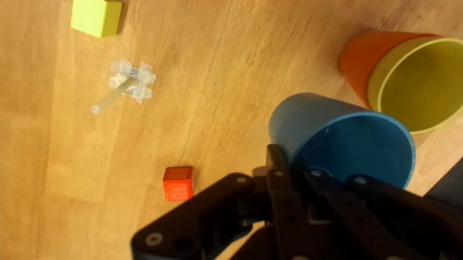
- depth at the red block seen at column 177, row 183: 0.342 meters
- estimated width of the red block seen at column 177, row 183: 0.036 meters
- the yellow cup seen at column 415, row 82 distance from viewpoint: 0.253 meters
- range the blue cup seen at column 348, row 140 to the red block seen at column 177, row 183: 0.221 meters
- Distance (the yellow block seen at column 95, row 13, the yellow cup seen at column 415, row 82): 0.303 meters
